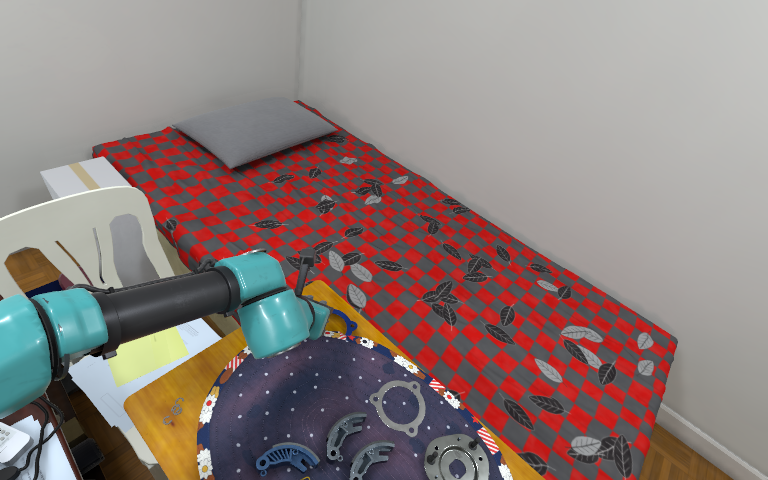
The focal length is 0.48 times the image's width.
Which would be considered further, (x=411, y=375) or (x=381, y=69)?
(x=381, y=69)

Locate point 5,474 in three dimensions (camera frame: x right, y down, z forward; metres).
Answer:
(-0.626, 0.388, 0.632)

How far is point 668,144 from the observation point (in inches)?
47.16

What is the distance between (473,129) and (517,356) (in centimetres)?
93.5

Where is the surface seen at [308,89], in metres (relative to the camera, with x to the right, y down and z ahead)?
(-0.433, -0.863, 2.194)

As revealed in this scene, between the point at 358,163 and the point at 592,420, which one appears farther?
the point at 358,163

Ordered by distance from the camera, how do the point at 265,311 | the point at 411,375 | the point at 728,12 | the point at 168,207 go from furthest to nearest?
the point at 168,207, the point at 728,12, the point at 411,375, the point at 265,311

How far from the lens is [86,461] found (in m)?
1.024

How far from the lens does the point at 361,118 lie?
2015 mm

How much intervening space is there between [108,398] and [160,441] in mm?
499

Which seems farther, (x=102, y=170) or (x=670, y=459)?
(x=670, y=459)

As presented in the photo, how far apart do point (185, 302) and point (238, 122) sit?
1.415 m

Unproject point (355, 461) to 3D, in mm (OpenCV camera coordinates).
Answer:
(-43, 330, 571)

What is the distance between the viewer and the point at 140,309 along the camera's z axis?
1.305 feet

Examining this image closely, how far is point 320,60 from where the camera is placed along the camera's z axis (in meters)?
2.037

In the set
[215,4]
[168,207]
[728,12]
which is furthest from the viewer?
[215,4]

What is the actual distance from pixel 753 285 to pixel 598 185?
1.789 ft

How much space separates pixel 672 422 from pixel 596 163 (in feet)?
3.655

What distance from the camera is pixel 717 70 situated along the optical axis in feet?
3.469

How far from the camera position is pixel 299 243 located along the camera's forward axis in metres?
1.355

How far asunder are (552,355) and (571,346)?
0.281 feet

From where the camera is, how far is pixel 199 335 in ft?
3.560

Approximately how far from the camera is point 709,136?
1126mm
